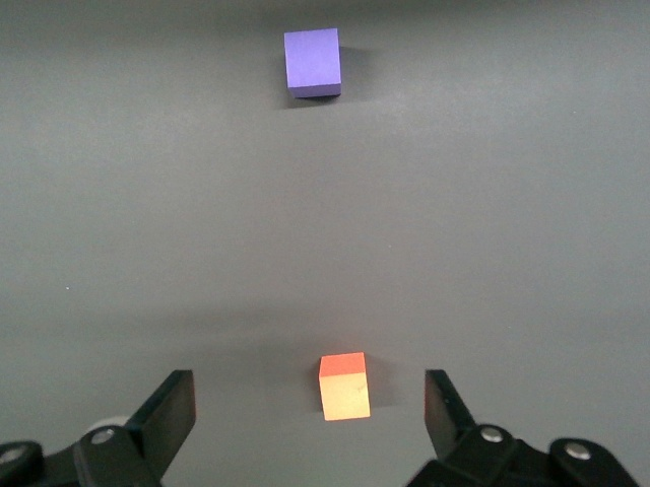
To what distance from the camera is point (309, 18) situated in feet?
1.61

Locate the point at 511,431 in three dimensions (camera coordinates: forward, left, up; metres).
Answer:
(0.571, -0.269, -0.274)

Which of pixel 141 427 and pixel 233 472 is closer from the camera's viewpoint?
pixel 141 427

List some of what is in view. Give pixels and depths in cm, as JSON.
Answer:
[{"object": "purple block", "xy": [312, 63], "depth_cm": 44.4}, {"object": "orange block", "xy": [343, 387], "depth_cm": 51.1}]

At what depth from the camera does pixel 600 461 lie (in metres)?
0.09

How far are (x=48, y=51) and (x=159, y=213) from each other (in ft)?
0.83

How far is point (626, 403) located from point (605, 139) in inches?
14.70

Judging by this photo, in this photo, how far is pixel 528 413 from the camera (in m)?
0.57

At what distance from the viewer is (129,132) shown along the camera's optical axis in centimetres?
52.4

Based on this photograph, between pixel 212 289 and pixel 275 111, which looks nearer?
pixel 275 111

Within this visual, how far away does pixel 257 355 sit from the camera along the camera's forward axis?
56.9 centimetres

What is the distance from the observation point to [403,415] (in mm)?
575

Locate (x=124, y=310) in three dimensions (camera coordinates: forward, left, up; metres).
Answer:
(0.567, 0.295, -0.096)

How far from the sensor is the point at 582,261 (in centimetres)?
52.6

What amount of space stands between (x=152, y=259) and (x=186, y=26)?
31.1cm

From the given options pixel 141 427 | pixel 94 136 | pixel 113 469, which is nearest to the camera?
pixel 113 469

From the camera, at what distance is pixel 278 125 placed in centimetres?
51.4

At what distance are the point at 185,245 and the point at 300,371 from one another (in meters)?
0.24
